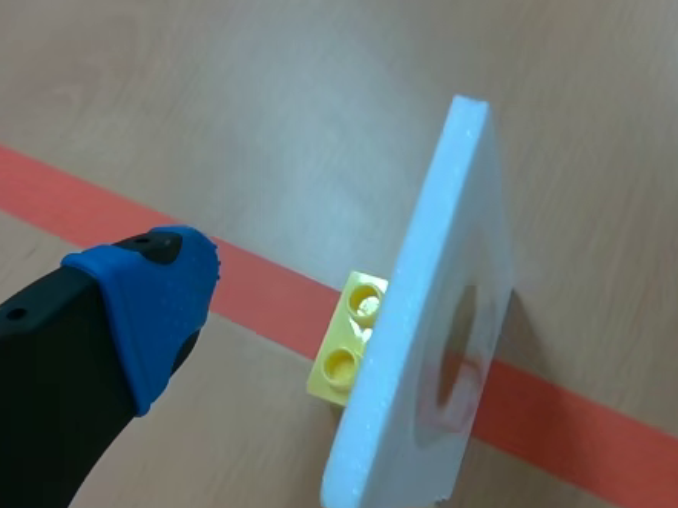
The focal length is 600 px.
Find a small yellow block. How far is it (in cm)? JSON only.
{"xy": [350, 327], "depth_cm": 15.0}
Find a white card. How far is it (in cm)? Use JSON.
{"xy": [394, 387], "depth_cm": 7.4}
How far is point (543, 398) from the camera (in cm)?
15.3
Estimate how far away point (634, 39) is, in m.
0.193
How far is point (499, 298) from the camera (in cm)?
14.7
